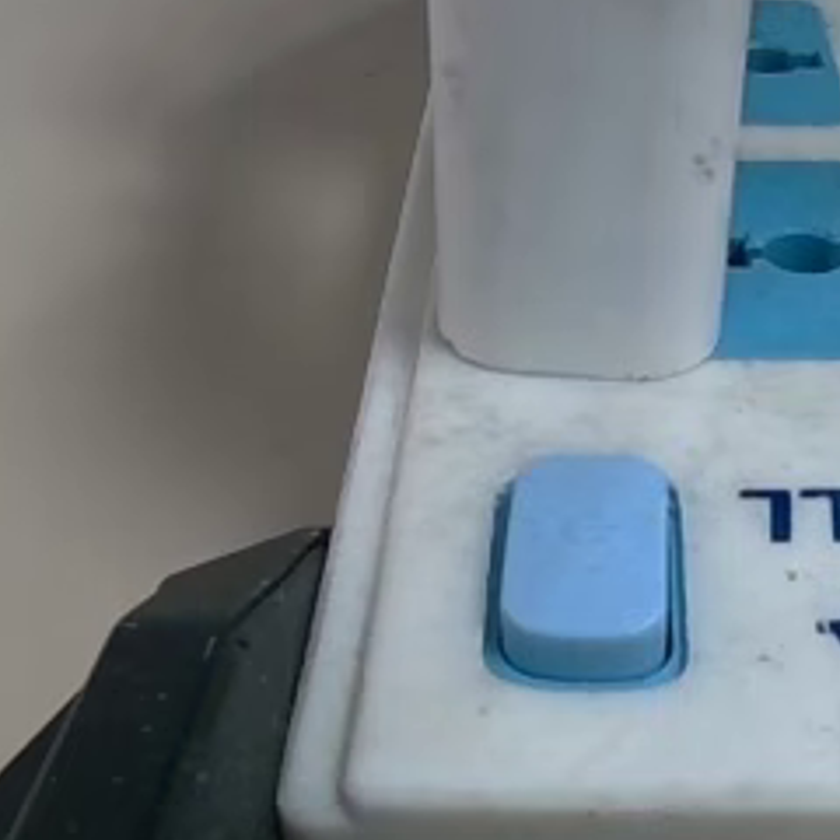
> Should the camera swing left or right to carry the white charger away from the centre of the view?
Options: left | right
left
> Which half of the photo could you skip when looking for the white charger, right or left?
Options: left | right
left
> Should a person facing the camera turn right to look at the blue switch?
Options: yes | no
no
